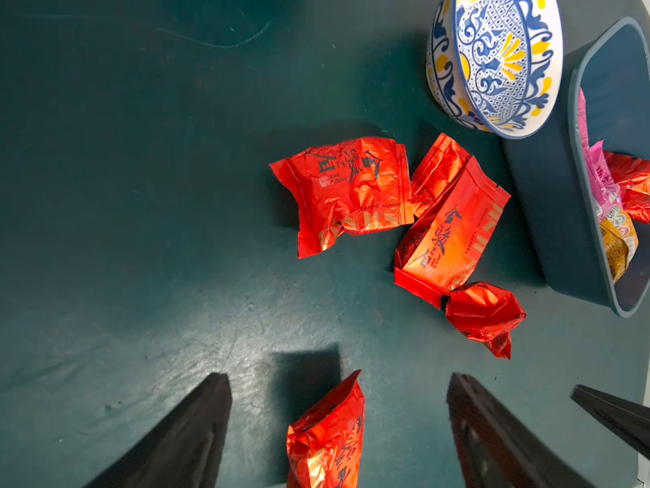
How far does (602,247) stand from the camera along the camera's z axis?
0.217 m

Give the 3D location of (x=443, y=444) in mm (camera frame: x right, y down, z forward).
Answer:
(107, 169, 242)

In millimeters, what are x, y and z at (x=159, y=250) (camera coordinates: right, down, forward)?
(-83, 3, 144)

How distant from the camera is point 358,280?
0.634 feet

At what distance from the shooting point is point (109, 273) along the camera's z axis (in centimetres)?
13.6

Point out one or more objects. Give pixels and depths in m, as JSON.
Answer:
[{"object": "red tea bag", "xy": [326, 435], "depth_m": 0.152}]

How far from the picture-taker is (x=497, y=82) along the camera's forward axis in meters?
0.213

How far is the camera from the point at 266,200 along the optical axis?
16.3 cm

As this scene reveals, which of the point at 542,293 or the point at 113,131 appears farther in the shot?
the point at 542,293

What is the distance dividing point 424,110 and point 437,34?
5.1 centimetres

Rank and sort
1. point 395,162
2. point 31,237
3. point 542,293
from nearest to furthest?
point 31,237 → point 395,162 → point 542,293

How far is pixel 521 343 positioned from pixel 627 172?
8.12 inches

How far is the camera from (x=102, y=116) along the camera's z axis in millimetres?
131

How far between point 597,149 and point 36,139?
42.6 centimetres

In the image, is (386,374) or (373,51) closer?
(373,51)

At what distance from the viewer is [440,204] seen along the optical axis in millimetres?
187

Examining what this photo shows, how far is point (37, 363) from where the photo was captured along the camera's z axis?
129mm

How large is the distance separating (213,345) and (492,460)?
137mm
